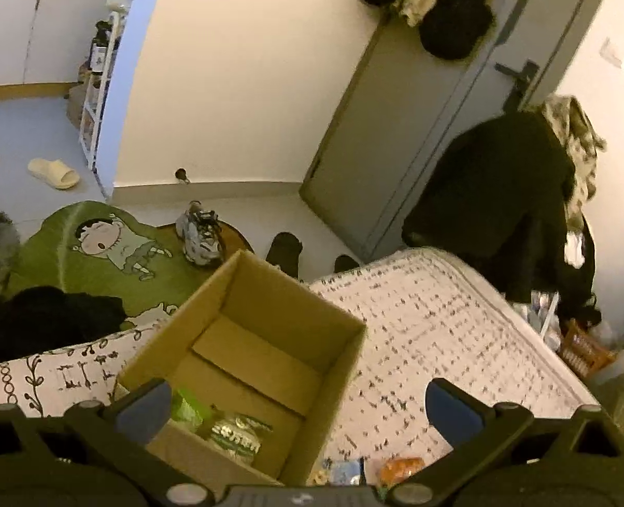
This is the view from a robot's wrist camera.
- quick check: the spot at column 459, row 344 or the spot at column 110, row 299 closer to cam? Format: JSON
- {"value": "spot at column 459, row 344"}
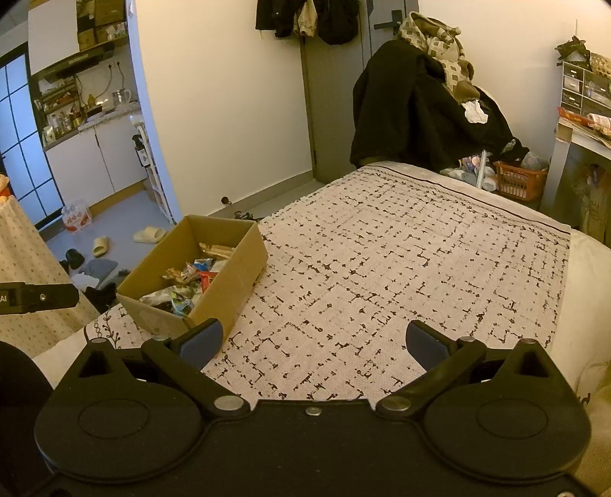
- quick check: the spot at column 495, row 141 or the spot at column 291, row 288 closer to cam? Format: JSON
- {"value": "spot at column 291, row 288"}
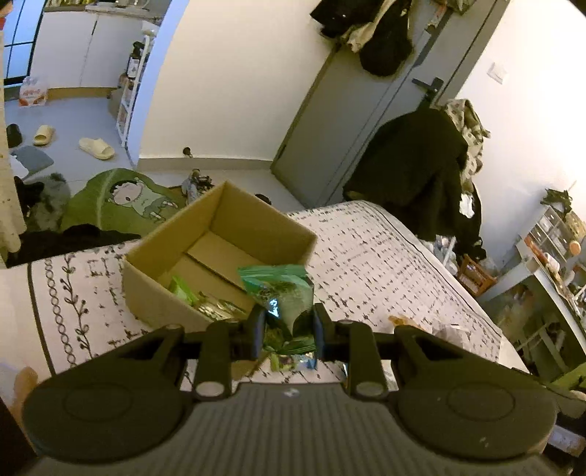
- quick check: the spot at column 350, row 148 or the spot at column 143, row 191 closer to cam? Format: JSON
- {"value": "spot at column 143, row 191"}
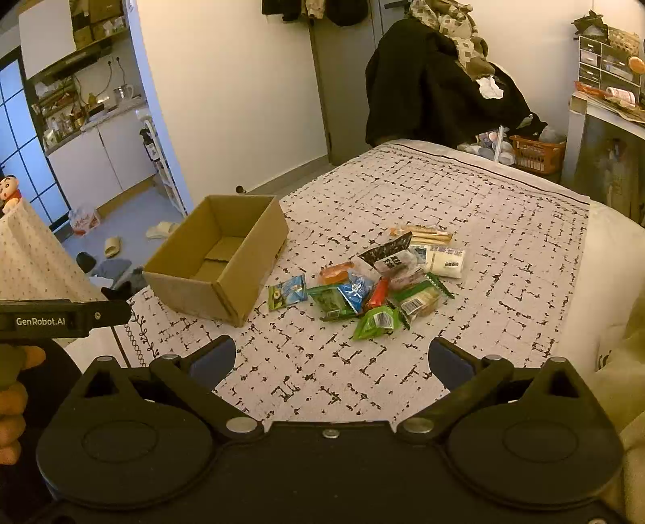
- quick check: the spot at column 572, row 313 or the spot at column 164, row 134 closer to cam? Format: JSON
- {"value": "spot at column 572, row 313"}
